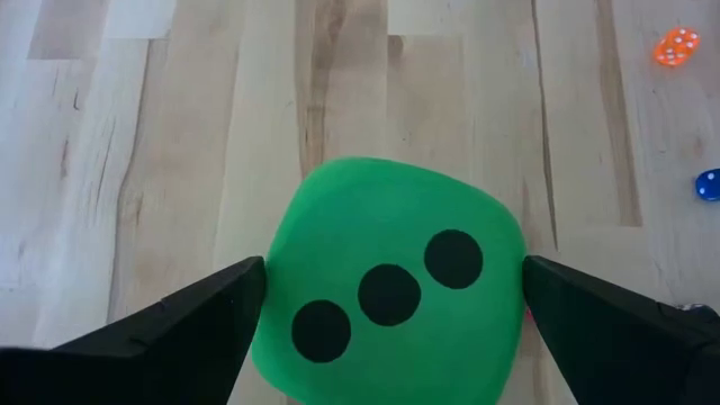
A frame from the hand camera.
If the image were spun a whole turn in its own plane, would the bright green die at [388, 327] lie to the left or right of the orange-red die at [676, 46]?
Left

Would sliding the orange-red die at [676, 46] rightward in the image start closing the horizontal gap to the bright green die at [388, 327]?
No

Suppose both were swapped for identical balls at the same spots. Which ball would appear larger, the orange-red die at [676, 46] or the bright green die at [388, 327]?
The bright green die

